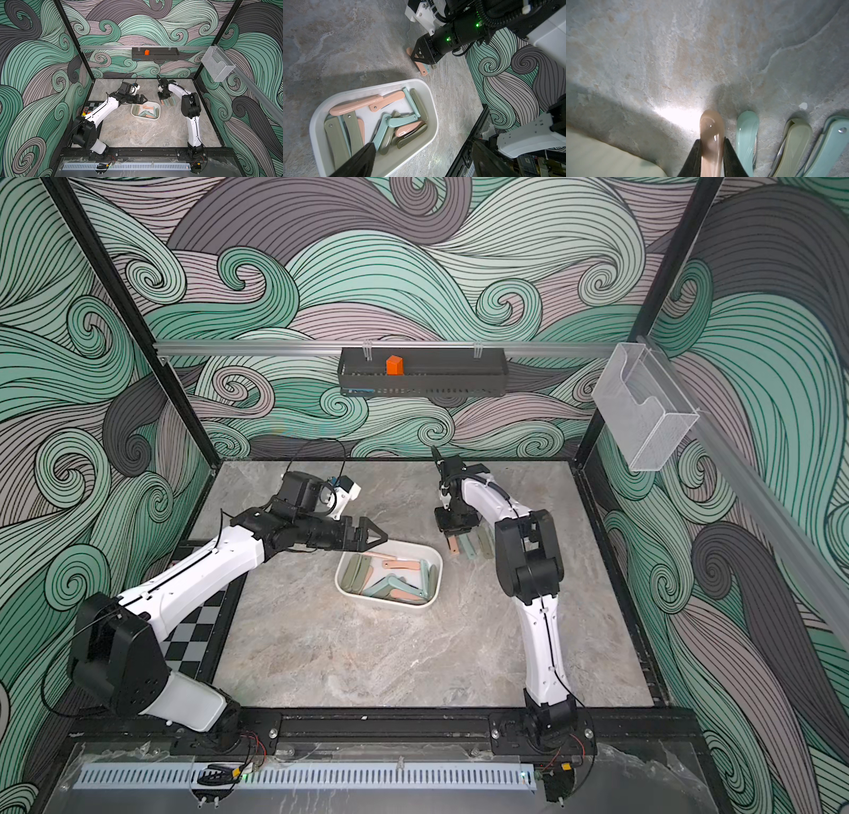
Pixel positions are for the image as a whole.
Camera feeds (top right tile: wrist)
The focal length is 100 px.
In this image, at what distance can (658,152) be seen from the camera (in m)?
0.14

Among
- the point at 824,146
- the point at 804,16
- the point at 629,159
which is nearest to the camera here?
the point at 804,16

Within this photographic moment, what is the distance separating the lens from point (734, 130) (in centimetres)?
12.0

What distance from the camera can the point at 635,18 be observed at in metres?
0.09

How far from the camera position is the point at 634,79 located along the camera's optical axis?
0.351ft

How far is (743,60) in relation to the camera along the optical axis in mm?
96

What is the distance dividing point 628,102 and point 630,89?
1.7cm

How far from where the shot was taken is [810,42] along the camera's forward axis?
8.8cm

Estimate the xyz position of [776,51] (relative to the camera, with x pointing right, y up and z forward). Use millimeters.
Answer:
(62, 31, 92)

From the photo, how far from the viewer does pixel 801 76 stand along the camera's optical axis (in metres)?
0.10

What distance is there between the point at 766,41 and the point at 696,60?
6.6 cm

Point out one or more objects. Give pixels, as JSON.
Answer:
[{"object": "pink fruit knife", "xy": [711, 128]}]

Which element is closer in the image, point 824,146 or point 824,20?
point 824,20

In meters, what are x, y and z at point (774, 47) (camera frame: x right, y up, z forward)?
(0.060, 0.034, 0.091)

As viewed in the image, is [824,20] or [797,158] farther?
[797,158]

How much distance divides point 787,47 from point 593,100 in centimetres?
21.7

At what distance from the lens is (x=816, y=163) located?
0.382 feet

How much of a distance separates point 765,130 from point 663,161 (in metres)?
0.14
